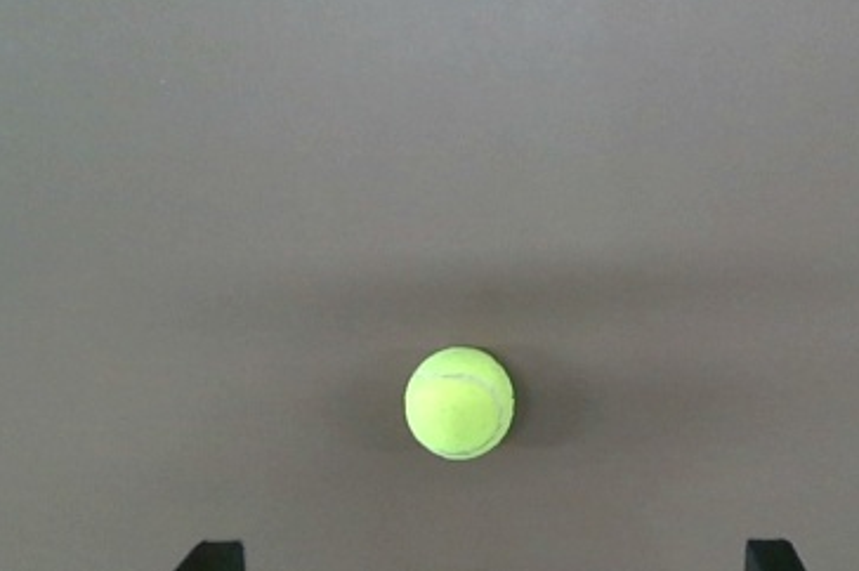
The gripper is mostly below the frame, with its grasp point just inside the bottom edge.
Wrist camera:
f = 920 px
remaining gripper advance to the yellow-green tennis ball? 37.2 centimetres.
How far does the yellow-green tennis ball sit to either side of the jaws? Left: 4.6 centimetres.
